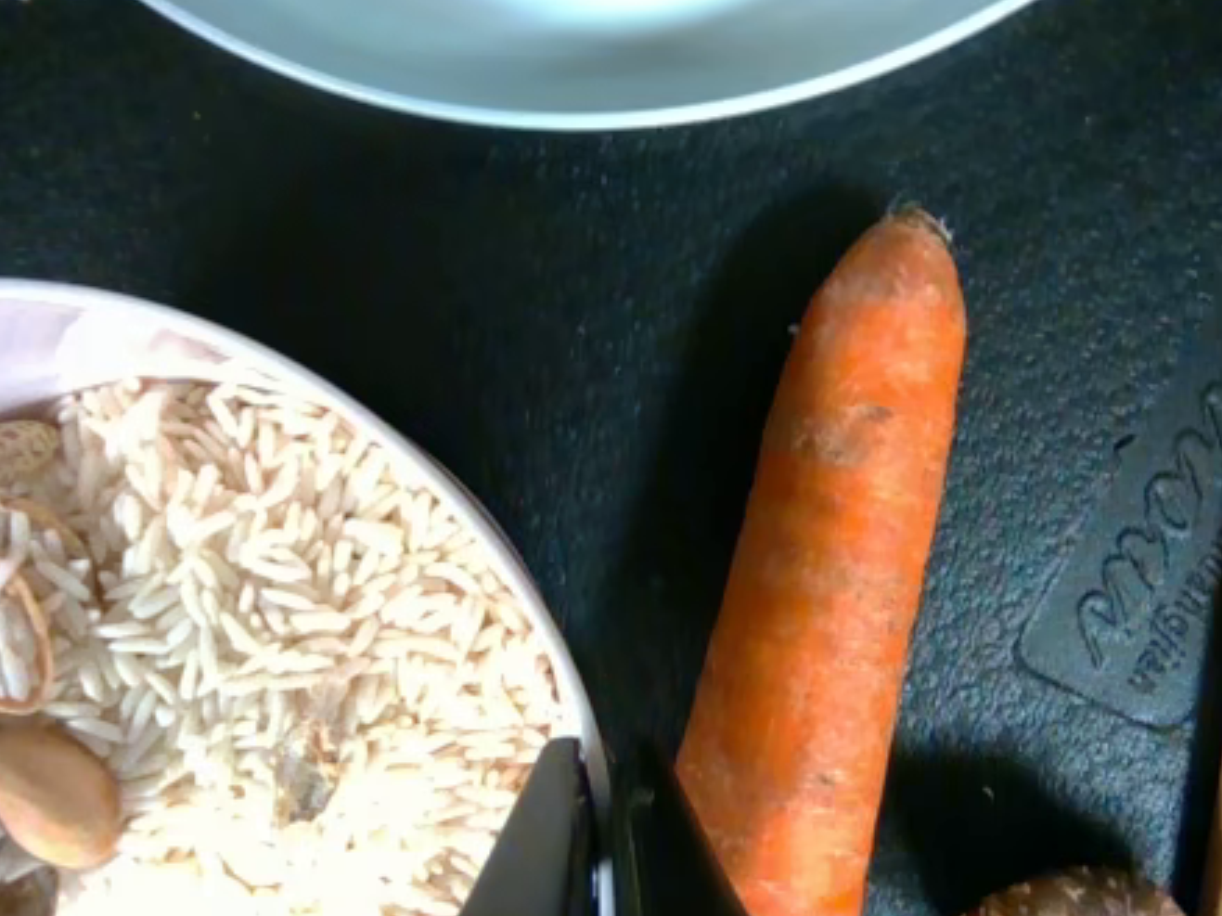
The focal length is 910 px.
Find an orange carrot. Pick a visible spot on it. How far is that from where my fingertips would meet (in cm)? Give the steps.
Where the fingertips would meet: pixel (605, 784), depth ≈ 9.5 cm
Orange carrot: pixel (800, 683), depth ≈ 10.5 cm
Ahead = object depth − fingertip depth = 10.5 − 9.5 = 1.0 cm
Right of the fingertips ≈ 2.2 cm
Down from the fingertips ≈ -0.8 cm
Distance = √(ahead² + right² + down²) = √(1.0² + 2.2² + (-0.8)²) = 2.5 cm
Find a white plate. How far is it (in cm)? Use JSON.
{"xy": [491, 43], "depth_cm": 11.2}
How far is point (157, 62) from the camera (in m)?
0.123
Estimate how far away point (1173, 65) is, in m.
0.114
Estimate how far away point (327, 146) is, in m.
0.123
